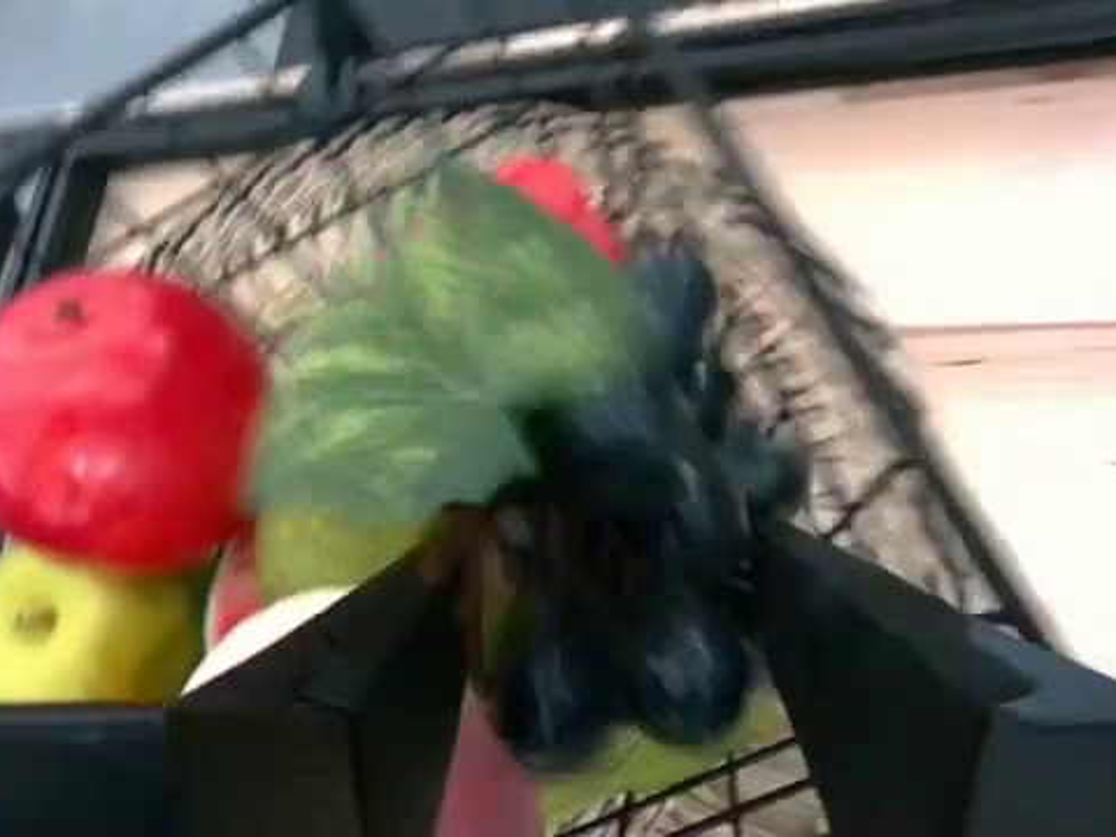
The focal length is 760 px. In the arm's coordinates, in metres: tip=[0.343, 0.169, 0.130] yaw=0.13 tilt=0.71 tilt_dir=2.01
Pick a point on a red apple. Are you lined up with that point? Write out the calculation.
Red apple: pixel (108, 387)
Going straight down, the gripper lands at: (611, 557)
Error right in the image ≈ -0.126 m
Error up in the image ≈ 0.050 m
Image right, in the arm's axes = (cos(yaw), sin(yaw)) = (cos(0.13), sin(0.13)) = (0.992, 0.130)
Image up, in the arm's axes = (-sin(yaw), cos(yaw)) = (-0.130, 0.992)
Move = error right * image right + error up * image up = -0.126 * (0.992, 0.130) + 0.050 * (-0.130, 0.992) = (-0.131, 0.033) m
Target = tip + move = (0.343, 0.169) + (-0.131, 0.033) = (0.212, 0.202) m
Length of the move = sqrt((-0.131)^2 + 0.033^2) = 0.135 m
Lined up (within 0.02 m)? 0.135 >= 0.02, so no
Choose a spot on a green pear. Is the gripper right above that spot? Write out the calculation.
Green pear: pixel (77, 635)
Going straight down, the gripper lands at: (611, 557)
Error right in the image ≈ -0.170 m
Error up in the image ≈ -0.006 m
Image right, in the arm's axes = (cos(yaw), sin(yaw)) = (cos(0.13), sin(0.13)) = (0.992, 0.130)
Image up, in the arm's axes = (-sin(yaw), cos(yaw)) = (-0.130, 0.992)
Move = error right * image right + error up * image up = -0.170 * (0.992, 0.130) + (-0.006) * (-0.130, 0.992) = (-0.168, -0.028) m
Target = tip + move = (0.343, 0.169) + (-0.168, -0.028) = (0.175, 0.141) m
Length of the move = sqrt((-0.168)^2 + (-0.028)^2) = 0.170 m
Lined up (within 0.02 m)? 0.170 >= 0.02, so no
